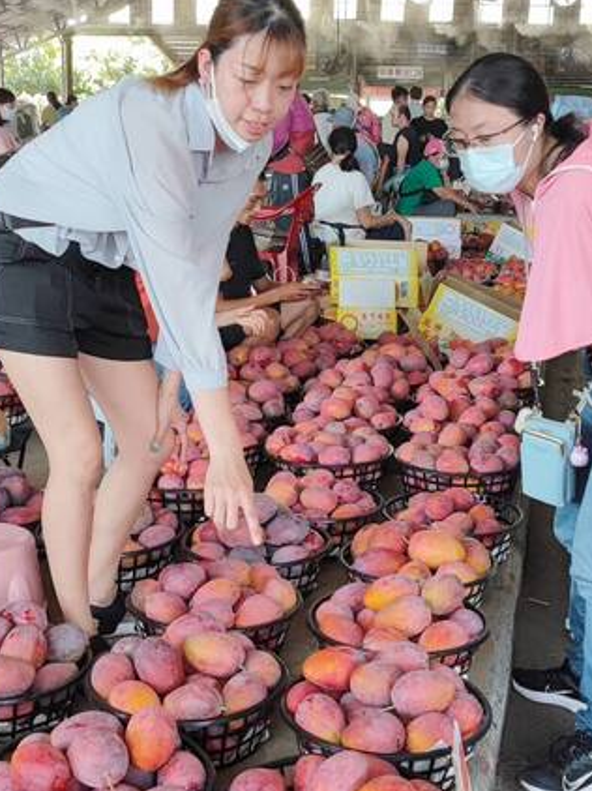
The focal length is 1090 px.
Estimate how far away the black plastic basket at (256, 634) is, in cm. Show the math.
Edges: (129, 611), (291, 627)
True span ≈ 35.1 cm
Span in pixels = √((291 - 129)² + (627 - 611)²) = 163 px
Depth = focal length · true span / span in pixels = 1090 · 35.1 / 163 = 234.7 cm
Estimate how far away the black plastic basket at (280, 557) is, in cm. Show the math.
Edges: (191, 530), (319, 575)
True span ≈ 34.4 cm
Span in pixels = √((319 - 191)² + (575 - 530)²) = 136 px
Depth = focal length · true span / span in pixels = 1090 · 34.4 / 136 = 275.7 cm
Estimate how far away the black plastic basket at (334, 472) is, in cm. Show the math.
Edges: (269, 470), (388, 470)
True span ≈ 36.9 cm
Span in pixels = 388 - 269 = 119 px
Depth = focal length · true span / span in pixels = 1090 · 36.9 / 119 = 338.0 cm
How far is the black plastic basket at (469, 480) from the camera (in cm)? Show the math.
Edges: (396, 476), (518, 483)
True span ≈ 36.6 cm
Span in pixels = √((518 - 396)² + (483 - 476)²) = 122 px
Depth = focal length · true span / span in pixels = 1090 · 36.6 / 122 = 327.0 cm
